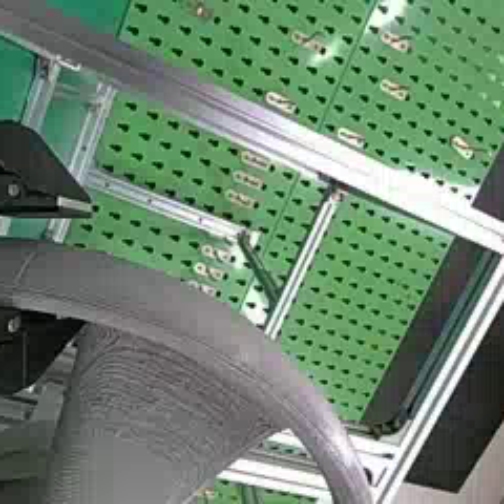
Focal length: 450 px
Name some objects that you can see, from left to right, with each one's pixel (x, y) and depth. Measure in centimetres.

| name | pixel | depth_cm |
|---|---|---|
| silver aluminum frame | [91, 131] | 98.1 |
| silver aluminum frame | [177, 211] | 107.1 |
| silver aluminum frame | [332, 200] | 69.6 |

